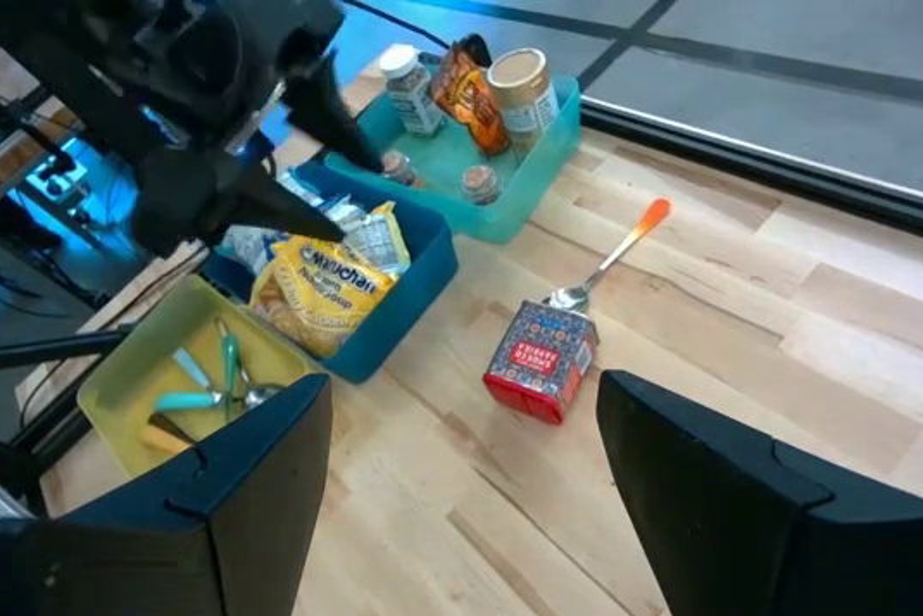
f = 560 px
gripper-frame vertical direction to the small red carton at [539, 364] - down
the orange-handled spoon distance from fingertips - 16 inches
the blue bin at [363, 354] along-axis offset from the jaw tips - 15 inches
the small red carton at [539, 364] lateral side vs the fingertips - right
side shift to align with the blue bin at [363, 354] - left: 3 inches
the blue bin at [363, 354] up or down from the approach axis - down
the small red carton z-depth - 17 inches
